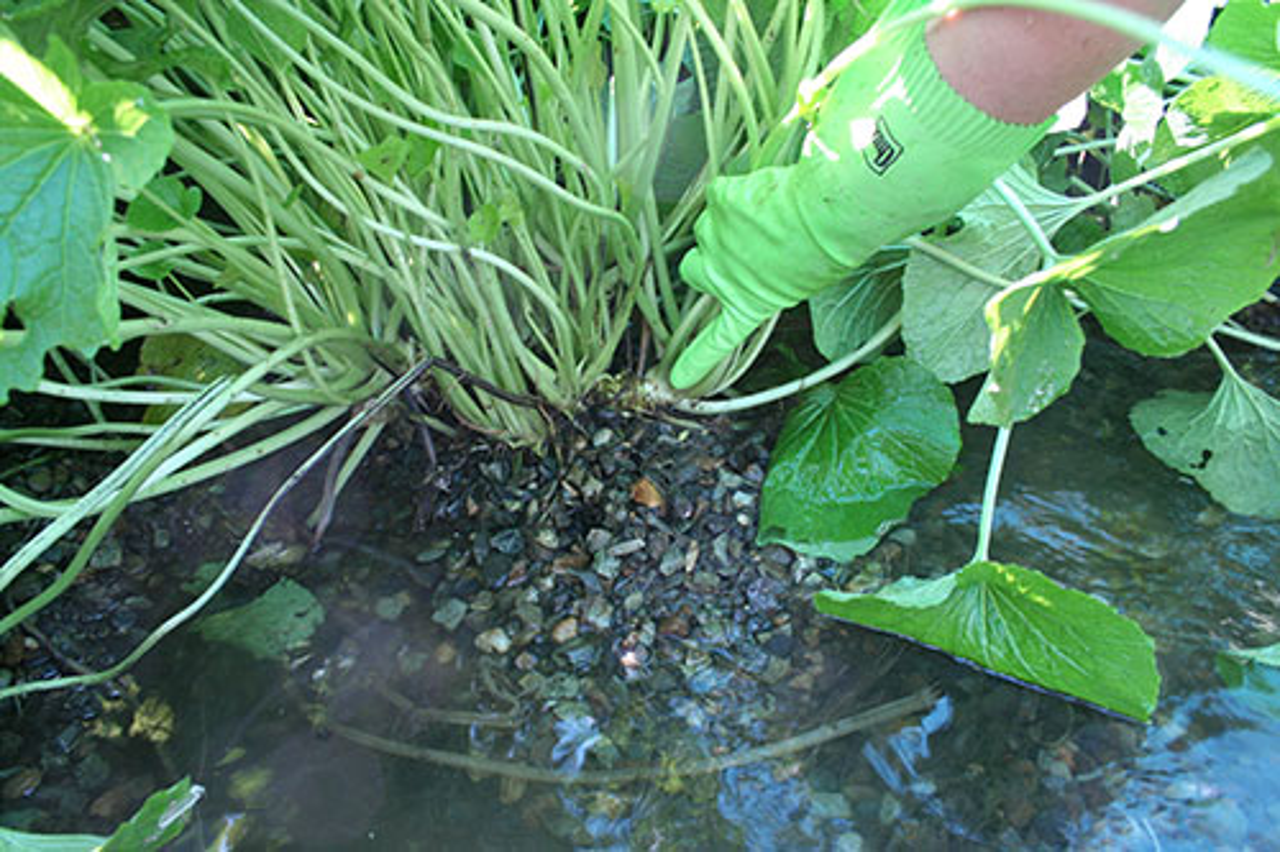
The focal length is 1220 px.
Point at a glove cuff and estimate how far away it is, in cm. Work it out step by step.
Pixel: (958, 111)
Edge pixels: (902, 62), (1017, 157)
Size in the image = sqrt((1017 - 902)^2 + (157 - 62)^2) = 149 px
True size ≈ 10.0 cm
Distance from the camera = focal length * true size / size in the image = 1220 * 10.0 / 149 = 81.9 cm
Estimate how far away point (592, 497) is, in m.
1.19
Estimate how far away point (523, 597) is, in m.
1.13
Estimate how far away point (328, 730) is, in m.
1.05
